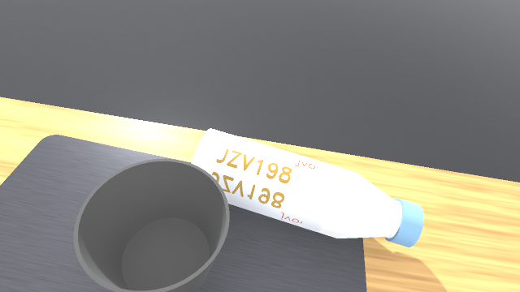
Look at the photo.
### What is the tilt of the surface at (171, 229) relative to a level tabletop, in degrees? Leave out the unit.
0

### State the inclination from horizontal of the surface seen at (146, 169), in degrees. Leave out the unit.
81

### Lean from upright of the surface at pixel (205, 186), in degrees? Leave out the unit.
9

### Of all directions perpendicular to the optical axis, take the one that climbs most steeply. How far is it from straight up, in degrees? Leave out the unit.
49

